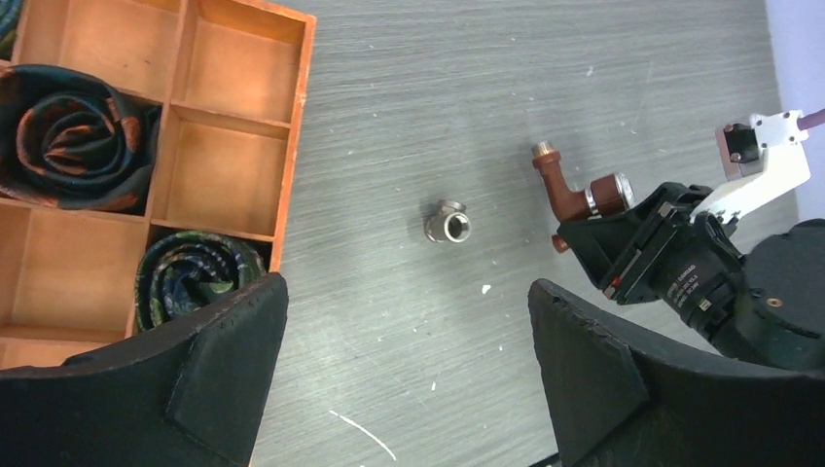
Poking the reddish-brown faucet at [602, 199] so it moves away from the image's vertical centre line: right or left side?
Left
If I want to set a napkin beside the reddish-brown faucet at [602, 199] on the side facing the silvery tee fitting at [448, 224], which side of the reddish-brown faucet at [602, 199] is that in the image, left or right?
Left
